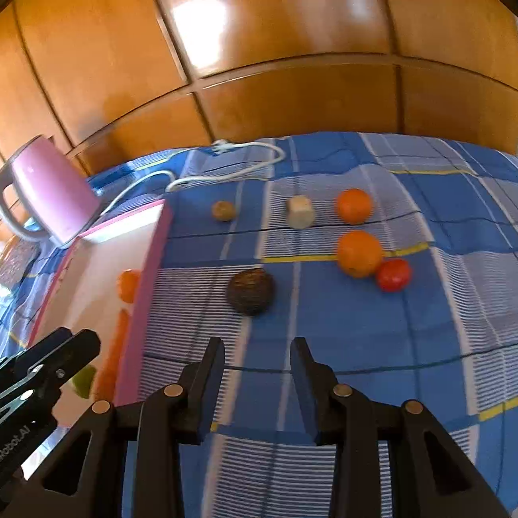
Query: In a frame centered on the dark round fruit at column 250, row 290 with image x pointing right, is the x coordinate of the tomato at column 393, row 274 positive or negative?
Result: Positive.
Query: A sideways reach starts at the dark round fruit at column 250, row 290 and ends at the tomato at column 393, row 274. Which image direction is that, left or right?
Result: Right.
